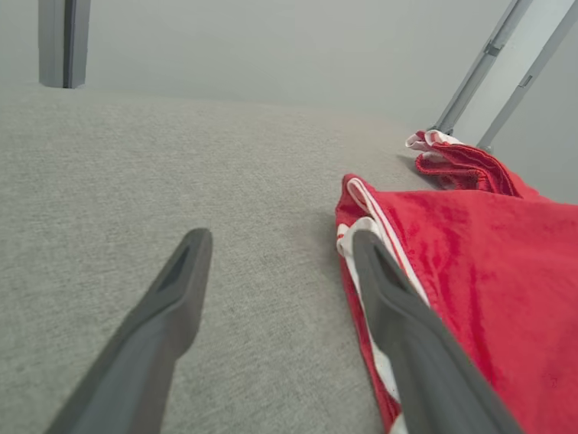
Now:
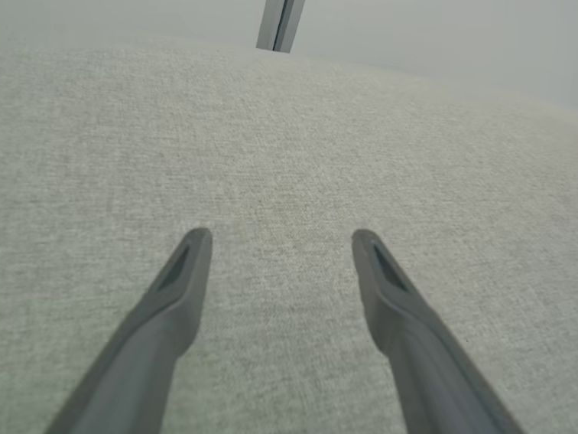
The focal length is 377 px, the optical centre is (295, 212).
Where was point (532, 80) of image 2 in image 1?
[361, 84]
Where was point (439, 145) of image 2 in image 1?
[157, 192]
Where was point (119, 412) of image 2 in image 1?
on the gripper
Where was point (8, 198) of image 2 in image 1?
out of view
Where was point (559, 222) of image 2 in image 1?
[289, 263]
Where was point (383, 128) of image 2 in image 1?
[79, 184]
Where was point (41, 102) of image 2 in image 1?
out of view
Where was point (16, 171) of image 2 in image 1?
out of view
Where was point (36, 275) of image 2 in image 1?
out of view
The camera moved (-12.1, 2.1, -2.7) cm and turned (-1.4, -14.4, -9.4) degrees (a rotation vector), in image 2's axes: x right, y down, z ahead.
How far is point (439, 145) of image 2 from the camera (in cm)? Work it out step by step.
In image 1: (157, 192)
Lens distortion: small
Corrected for the turn = (157, 192) rotated by (1.4, 14.4, 9.4) degrees = (262, 171)
Disparity in x = 262 - 439 = -177 px
Pixels from centre = 262 - 295 = -33 px
Depth = (focal length · move right - pixels from centre · move ahead) / disparity = (377 · (-12.1) - (-33) · (-2.7)) / (-177) = (-4561.7 - 89.1) / (-177) = -4650.8 / (-177) = 26.3 cm
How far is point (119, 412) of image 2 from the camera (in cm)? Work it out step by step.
In image 1: it moves with the camera, so can't triangulate
Estimated depth ≈ 6.0 cm
